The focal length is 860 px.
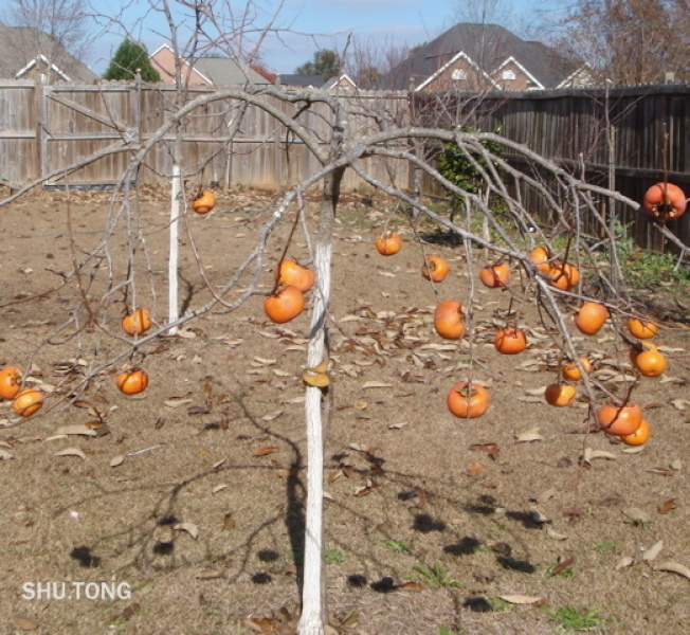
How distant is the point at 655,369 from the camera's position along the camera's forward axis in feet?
8.45

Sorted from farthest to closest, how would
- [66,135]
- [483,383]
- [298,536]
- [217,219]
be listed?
1. [66,135]
2. [217,219]
3. [483,383]
4. [298,536]

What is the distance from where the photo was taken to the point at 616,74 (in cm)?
1505

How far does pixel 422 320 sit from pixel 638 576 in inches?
161

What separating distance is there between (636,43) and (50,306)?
46.6 feet

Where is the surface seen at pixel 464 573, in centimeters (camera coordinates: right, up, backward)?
(52, -112, -378)

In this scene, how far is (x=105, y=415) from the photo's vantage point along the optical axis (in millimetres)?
5414

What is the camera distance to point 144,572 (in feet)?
12.3

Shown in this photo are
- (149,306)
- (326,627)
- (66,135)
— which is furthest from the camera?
(66,135)

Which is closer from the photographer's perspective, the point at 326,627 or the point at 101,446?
the point at 326,627

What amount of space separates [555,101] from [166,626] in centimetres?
1052

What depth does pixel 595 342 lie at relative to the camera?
703cm

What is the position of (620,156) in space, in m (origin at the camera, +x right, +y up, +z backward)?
(3.48, 2.04, -10.91)

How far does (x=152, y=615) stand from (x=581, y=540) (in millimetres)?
1991

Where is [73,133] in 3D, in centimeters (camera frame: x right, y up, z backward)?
(-492, 333, -1564)

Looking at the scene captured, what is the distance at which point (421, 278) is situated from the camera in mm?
9203

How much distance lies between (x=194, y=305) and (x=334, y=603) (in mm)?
4777

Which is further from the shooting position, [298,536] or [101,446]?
[101,446]

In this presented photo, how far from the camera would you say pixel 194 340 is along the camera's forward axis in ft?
22.6

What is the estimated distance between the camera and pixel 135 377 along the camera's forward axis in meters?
3.01

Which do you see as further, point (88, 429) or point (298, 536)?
point (88, 429)

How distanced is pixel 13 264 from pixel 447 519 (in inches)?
266

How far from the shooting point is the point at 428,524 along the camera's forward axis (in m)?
4.20
